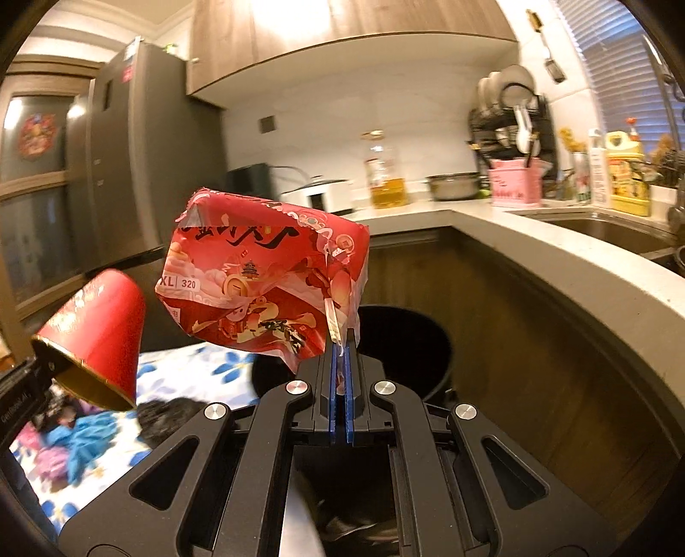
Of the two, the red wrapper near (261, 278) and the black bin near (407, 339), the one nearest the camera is the red wrapper.
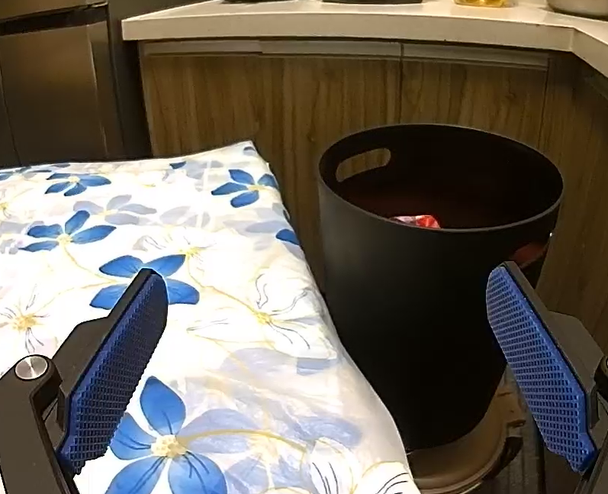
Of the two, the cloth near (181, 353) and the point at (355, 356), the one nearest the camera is the cloth near (181, 353).
